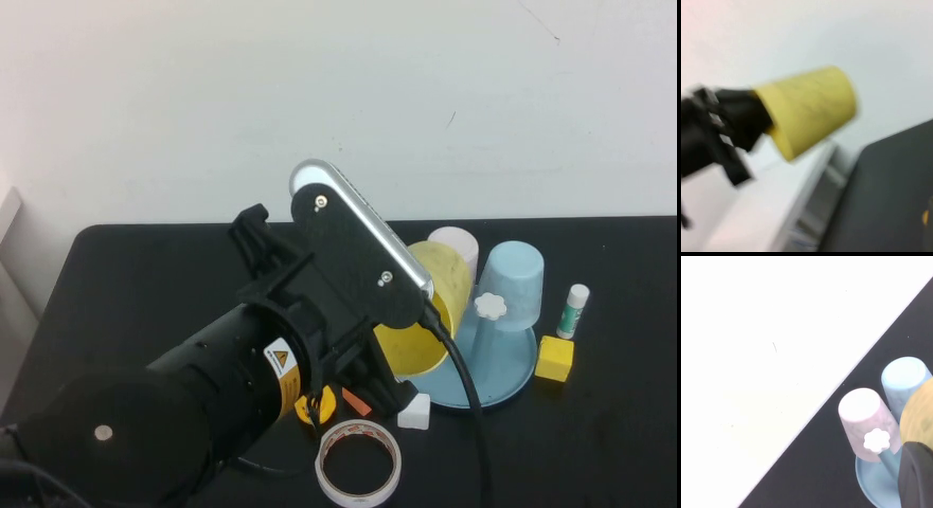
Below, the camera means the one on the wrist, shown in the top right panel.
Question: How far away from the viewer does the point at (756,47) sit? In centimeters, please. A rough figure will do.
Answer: 86 cm

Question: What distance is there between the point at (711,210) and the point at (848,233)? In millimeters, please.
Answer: 963 mm

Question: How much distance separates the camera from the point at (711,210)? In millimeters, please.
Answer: 1471 mm

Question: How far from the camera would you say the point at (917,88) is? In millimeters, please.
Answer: 697 mm

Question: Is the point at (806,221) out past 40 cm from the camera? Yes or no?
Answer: yes

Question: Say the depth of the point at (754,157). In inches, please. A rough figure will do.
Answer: 56 in

